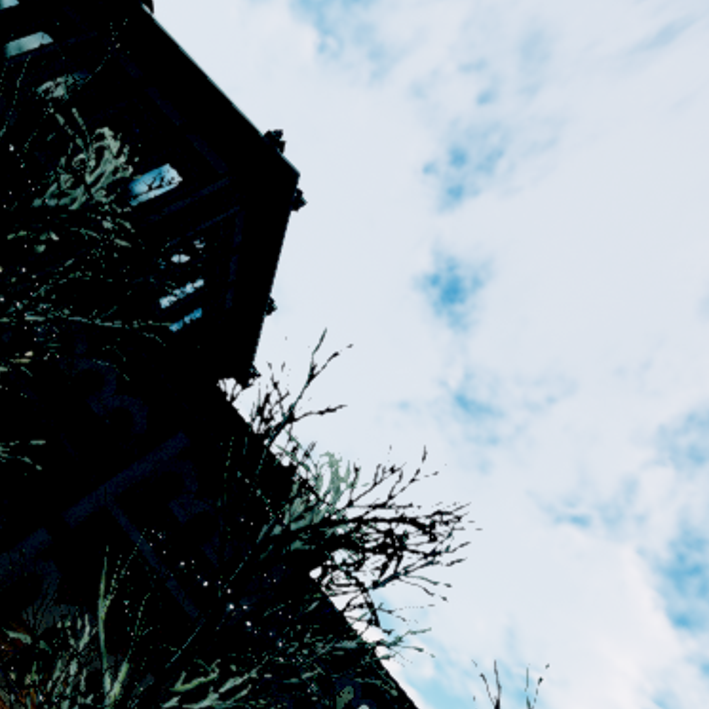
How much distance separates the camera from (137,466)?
10.7 m

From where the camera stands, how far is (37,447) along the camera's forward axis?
1056 centimetres

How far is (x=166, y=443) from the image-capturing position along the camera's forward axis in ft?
36.2

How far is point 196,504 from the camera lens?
10.8 metres

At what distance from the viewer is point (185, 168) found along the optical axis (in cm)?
1368
